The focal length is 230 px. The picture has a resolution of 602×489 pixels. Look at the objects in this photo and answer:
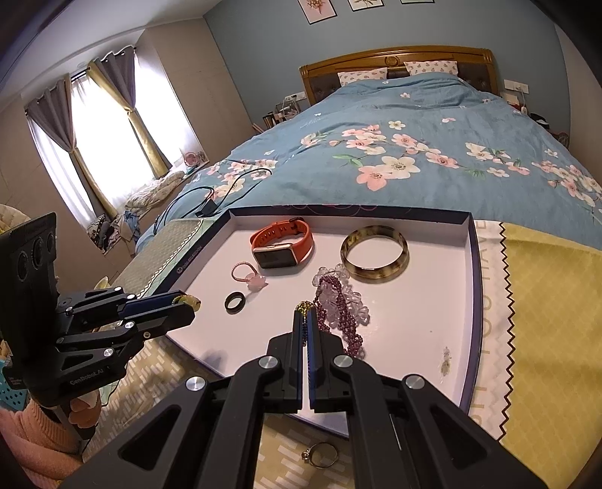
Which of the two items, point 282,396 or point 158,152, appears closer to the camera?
point 282,396

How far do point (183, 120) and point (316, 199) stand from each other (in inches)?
92.80

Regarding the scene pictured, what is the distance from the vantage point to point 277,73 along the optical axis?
6.163 ft

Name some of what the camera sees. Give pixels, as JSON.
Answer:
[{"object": "gold ring", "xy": [320, 454]}]

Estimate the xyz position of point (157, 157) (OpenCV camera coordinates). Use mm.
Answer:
(-1552, -1108, 1947)

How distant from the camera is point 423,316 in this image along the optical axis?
14.9 centimetres

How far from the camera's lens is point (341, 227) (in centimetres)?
23.9

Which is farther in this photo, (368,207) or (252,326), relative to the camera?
(368,207)

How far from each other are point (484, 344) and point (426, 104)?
4.373 ft

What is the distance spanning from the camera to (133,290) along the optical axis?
31.0 centimetres

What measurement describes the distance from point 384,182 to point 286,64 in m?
2.35

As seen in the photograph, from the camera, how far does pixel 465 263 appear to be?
16.2 centimetres

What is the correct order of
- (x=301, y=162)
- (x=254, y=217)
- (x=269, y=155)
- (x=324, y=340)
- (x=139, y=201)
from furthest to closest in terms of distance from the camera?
(x=139, y=201) > (x=269, y=155) > (x=301, y=162) > (x=254, y=217) > (x=324, y=340)

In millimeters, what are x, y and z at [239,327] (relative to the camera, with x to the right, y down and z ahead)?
(-57, 60, 197)

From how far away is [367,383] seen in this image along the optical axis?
67 mm

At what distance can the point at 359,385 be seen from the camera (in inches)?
2.61

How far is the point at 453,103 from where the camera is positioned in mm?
912

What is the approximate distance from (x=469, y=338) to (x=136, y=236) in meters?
2.26
